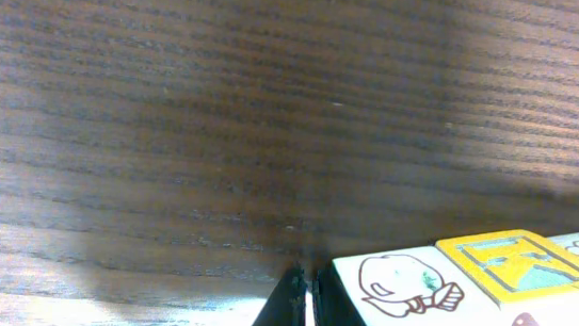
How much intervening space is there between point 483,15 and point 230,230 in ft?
0.279

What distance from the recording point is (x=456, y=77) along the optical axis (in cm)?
8.8

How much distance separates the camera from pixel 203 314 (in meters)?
0.097

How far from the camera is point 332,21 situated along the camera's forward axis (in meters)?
0.081

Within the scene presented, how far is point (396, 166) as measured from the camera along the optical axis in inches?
3.62

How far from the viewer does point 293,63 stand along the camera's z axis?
0.083 metres

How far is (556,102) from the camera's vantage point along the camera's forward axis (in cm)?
9.2

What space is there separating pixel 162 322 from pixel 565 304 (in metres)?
0.103

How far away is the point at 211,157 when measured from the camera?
87 millimetres

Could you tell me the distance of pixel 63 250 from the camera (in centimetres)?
8.9

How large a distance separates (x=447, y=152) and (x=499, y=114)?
18 millimetres

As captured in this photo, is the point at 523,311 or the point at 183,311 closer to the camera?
the point at 523,311

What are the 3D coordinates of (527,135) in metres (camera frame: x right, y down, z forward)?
(0.067, -0.008, 0.094)

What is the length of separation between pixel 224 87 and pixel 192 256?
0.045 metres

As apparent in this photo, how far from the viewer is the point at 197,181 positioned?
0.088 meters

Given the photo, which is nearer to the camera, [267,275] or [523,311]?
[523,311]

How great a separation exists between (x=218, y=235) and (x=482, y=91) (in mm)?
80

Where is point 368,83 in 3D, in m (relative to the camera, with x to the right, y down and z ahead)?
(0.020, -0.020, 0.086)

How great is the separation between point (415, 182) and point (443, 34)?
39 millimetres

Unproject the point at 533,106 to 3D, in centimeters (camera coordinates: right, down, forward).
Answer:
(6.8, -1.6, 9.2)
